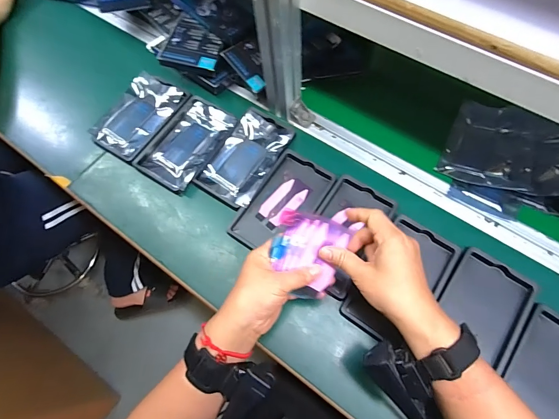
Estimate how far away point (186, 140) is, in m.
0.528
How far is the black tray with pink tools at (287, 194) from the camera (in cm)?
48.6
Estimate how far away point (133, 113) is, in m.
0.547
